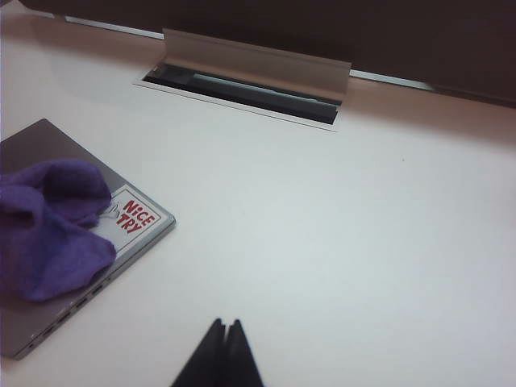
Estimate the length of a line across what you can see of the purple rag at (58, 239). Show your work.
Real span ≈ 14.7 cm
Endpoints: (58, 160), (58, 294)
Span in the image = 294 - 160 = 134 px
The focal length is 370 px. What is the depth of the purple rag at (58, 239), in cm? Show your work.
Depth = focal length × real span / span in the image = 370 × 14.7 / 134 = 40.6 cm
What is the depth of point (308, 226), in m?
0.480
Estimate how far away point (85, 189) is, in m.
0.461
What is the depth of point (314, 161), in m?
0.552
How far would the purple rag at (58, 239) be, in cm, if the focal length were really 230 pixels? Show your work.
Depth = focal length × real span / span in the image = 230 × 14.7 / 134 = 25.2 cm
